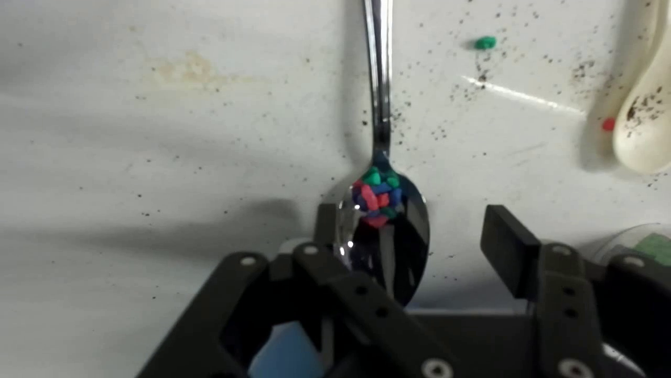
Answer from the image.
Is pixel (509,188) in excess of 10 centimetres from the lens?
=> yes
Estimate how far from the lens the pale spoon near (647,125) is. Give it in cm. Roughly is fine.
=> 17 centimetres
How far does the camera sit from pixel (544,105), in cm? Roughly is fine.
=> 17 centimetres
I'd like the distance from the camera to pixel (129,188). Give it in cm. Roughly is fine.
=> 16 centimetres
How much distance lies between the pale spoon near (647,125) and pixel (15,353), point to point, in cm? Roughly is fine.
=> 32 centimetres
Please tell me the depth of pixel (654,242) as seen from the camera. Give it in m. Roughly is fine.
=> 0.19 metres
